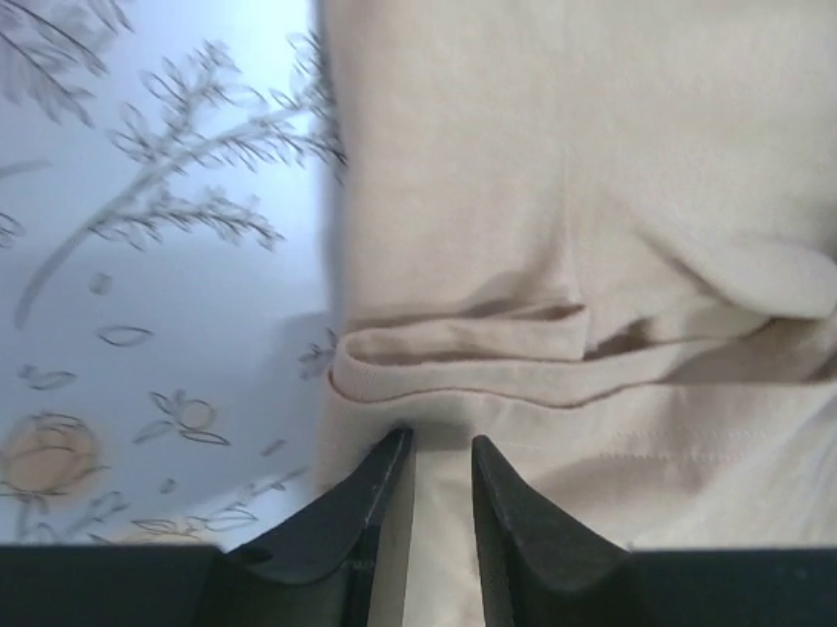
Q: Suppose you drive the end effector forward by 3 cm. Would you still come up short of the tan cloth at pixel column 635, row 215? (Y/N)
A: Y
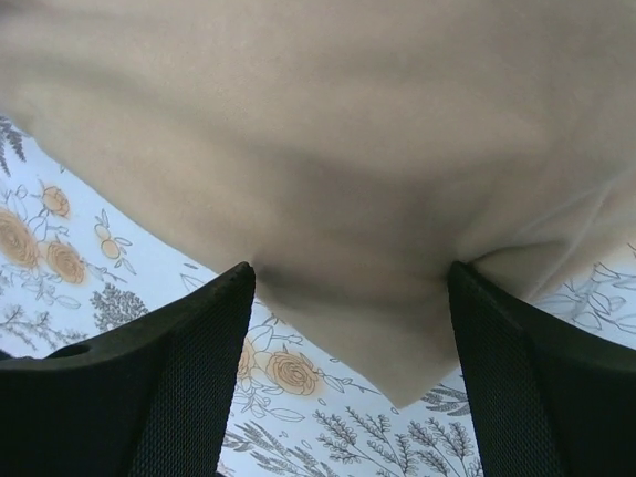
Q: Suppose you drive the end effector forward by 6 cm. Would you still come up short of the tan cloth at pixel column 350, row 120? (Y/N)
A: N
